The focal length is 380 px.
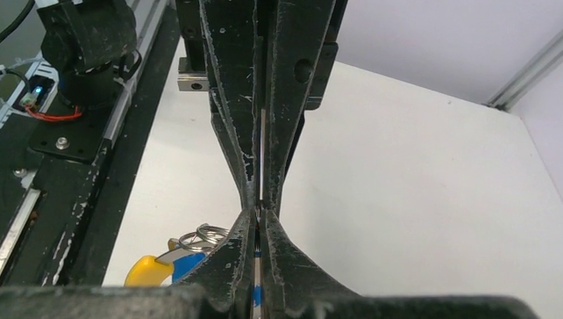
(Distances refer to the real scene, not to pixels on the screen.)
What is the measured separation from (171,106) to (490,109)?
0.64 m

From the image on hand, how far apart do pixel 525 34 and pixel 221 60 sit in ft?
2.63

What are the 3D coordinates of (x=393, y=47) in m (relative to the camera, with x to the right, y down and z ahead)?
(0.222, -0.224, 0.774)

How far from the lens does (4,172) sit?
15.01 inches

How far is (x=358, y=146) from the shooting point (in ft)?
1.95

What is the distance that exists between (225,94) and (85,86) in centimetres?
35.1

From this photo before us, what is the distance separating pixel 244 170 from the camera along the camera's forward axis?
0.16 meters

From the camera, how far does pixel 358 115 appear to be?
0.64 m

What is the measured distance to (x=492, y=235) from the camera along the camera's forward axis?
0.58m

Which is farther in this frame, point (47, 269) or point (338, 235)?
point (338, 235)

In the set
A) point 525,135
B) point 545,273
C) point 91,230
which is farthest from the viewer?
point 525,135

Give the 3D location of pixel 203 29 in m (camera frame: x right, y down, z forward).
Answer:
(-0.029, -0.048, 0.140)

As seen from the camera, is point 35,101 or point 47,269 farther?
point 35,101

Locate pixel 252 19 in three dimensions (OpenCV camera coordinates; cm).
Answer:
(-1.1, -5.0, 13.7)

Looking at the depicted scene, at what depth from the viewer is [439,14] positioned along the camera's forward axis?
2.363 ft

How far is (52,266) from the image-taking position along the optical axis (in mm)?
345

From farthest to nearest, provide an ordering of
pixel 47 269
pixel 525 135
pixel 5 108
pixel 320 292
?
1. pixel 525 135
2. pixel 5 108
3. pixel 47 269
4. pixel 320 292

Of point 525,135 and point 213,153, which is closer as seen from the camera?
point 213,153

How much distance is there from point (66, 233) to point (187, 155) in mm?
167

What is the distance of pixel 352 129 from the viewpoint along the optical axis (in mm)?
613

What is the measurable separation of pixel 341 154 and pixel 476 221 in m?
0.23

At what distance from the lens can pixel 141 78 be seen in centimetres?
54.3

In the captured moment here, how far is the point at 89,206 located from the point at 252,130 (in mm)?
320
